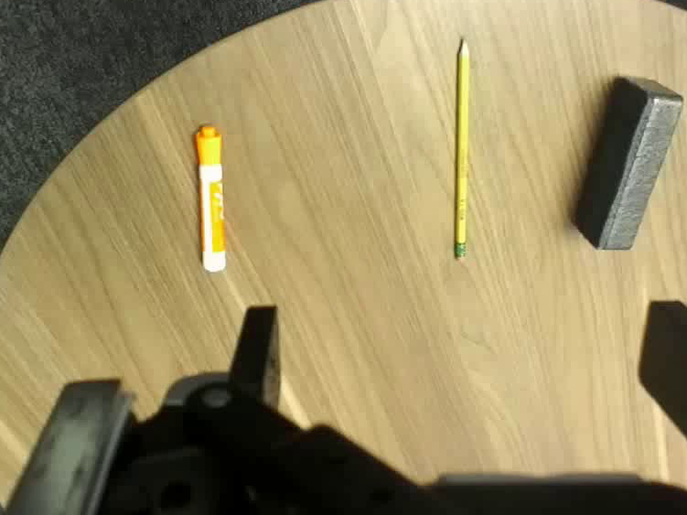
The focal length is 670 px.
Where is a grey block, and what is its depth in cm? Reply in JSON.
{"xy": [642, 113], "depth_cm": 48.8}
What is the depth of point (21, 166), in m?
1.247
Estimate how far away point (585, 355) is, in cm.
66.3
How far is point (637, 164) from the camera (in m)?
0.503
